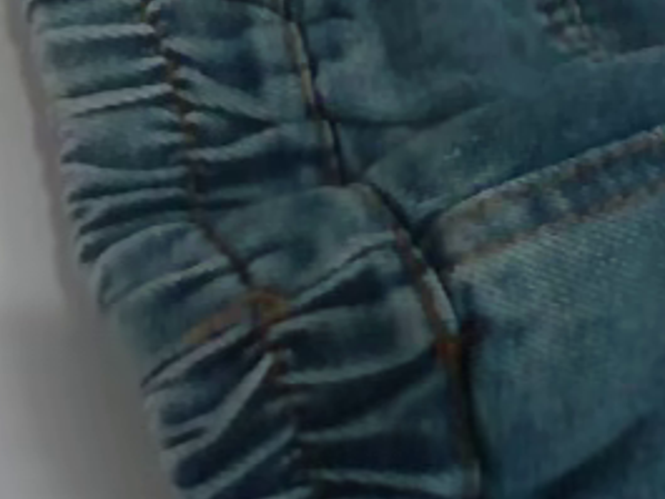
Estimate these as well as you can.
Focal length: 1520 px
Q: How far does the point at <407, 186> lie from the point of view of this shot? In m, please.
A: Roughly 0.214m.
Q: What distance separates the point at <575, 397> from the camera? In m, please.
A: Roughly 0.212m.
Q: Which of the point at <420, 76> or the point at <415, 377> is the shorter distance from the camera?
A: The point at <415, 377>.
Q: Quick sanity check: the point at <533, 111> more than 0.09m out from the camera? Reply YES or NO.
A: YES.
